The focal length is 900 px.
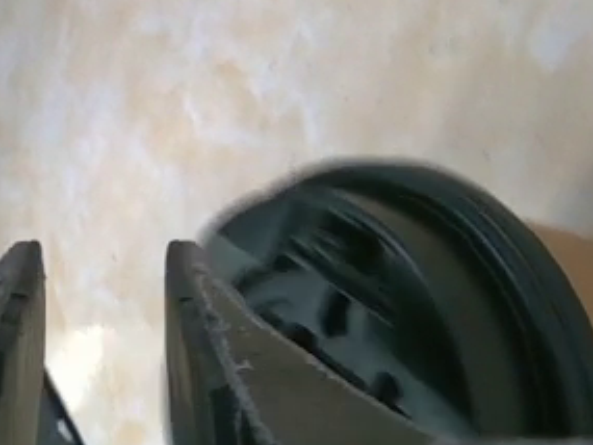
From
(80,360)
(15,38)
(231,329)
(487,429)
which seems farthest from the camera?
(15,38)

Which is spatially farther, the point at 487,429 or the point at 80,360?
the point at 80,360

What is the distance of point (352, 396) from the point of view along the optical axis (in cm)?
8.9

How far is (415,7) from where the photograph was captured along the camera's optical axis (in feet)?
0.903

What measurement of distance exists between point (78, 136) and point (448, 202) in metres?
0.301

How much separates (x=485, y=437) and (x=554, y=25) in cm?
14.3

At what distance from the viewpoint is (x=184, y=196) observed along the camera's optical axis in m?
0.353

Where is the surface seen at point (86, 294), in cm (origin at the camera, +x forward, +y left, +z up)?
(40.3, 9.6, -3.3)

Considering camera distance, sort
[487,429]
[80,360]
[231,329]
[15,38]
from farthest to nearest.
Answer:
[15,38] > [80,360] > [487,429] > [231,329]

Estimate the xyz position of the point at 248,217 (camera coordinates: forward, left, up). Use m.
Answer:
(0.168, 0.009, 0.001)

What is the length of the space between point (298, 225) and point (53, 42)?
0.321 metres

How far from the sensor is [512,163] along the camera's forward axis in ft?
0.821

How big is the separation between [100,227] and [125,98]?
0.059m

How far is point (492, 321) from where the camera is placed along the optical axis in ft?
0.453

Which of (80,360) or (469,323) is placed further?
(80,360)

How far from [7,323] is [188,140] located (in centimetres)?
25.5

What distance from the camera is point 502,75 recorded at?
253 millimetres

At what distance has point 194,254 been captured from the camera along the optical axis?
0.137 meters

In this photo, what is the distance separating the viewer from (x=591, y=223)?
0.770 feet

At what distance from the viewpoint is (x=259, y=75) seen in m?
0.325

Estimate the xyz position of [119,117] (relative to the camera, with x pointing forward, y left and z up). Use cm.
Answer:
(39.2, 7.9, 4.6)

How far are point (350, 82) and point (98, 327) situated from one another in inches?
6.76

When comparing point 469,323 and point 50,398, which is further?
point 50,398
